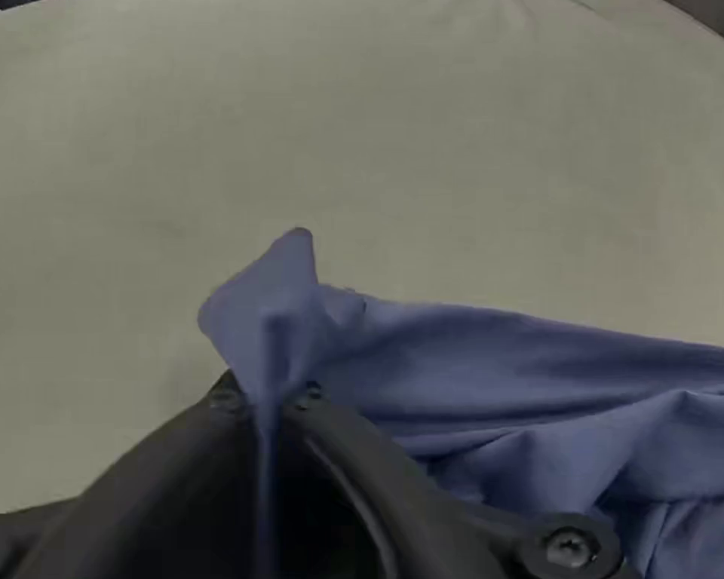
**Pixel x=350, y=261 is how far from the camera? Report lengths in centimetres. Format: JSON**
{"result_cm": 19.5}

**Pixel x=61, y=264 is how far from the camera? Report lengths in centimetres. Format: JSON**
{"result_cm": 17.0}

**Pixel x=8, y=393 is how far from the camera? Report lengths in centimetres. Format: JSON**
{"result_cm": 13.1}

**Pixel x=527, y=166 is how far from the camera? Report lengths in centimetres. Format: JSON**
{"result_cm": 25.1}

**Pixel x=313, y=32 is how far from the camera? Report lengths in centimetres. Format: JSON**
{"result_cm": 35.0}

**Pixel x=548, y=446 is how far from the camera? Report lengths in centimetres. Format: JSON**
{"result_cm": 13.6}

